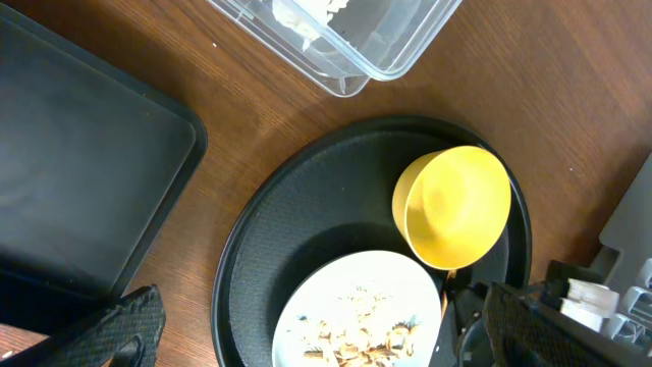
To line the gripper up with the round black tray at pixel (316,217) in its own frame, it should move 0.4 inches to the left and 3.8 inches down.
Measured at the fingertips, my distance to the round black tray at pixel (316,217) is 8.8 inches.
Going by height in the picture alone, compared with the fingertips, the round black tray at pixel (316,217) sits higher.
